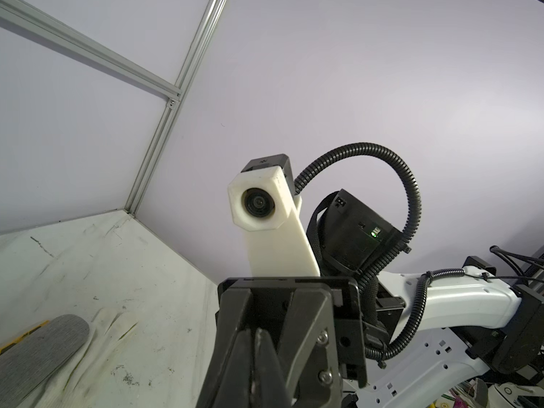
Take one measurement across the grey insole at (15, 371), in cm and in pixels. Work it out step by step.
Real span ~ 6.0 cm
Endpoints: (1, 354), (31, 390)
Apparent span = sqrt((31 - 1)**2 + (390 - 354)**2) = 47 px
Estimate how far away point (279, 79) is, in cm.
65.6
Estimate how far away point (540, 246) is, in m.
0.569
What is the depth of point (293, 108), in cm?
65.9
